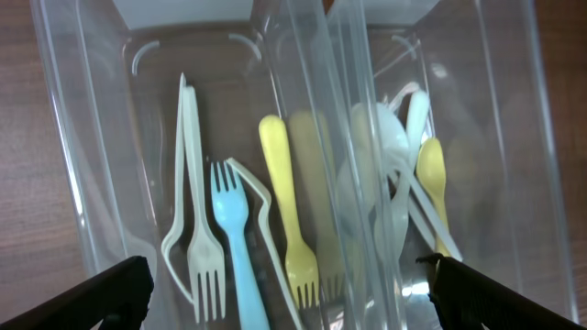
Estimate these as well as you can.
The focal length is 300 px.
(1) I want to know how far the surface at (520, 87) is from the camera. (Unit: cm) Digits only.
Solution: 31.9
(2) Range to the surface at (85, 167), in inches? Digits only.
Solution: 8.4
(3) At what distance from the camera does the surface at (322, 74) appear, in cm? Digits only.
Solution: 26.1
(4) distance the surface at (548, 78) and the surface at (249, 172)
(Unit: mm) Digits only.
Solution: 350
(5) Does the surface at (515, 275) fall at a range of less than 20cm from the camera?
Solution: No.
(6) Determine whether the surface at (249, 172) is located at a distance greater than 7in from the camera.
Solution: Yes.
